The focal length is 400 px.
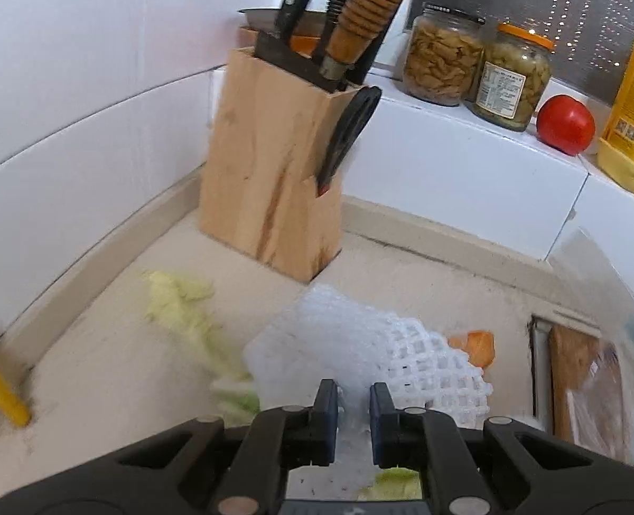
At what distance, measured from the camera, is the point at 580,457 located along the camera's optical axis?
0.060 m

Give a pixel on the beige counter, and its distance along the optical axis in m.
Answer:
[86,382], 0.275 m

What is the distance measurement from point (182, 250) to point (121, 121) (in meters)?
0.156

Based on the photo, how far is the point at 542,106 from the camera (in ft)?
1.198

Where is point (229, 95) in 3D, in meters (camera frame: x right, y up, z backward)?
(-0.080, 0.145, -0.327)

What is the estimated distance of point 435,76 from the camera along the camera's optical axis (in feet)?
1.234

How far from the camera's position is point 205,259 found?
0.411m

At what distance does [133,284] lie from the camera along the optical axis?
1.208ft

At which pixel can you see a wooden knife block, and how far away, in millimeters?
(276, 165), 339 millimeters

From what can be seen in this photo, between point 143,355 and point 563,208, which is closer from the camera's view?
point 143,355

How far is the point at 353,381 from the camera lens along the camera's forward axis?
140 millimetres

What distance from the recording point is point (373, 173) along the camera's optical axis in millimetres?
442

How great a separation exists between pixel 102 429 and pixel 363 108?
32.4 cm

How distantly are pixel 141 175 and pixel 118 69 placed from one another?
0.123 meters

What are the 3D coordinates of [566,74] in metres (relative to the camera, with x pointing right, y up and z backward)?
(0.310, 0.247, -0.394)

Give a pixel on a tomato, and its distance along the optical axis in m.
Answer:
[565,124], 0.342 m

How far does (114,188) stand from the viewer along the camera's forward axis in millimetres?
355

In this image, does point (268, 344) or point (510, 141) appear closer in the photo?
point (268, 344)

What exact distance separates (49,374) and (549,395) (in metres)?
0.448

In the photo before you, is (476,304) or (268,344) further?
(476,304)

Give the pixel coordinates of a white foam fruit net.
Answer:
(376, 355)
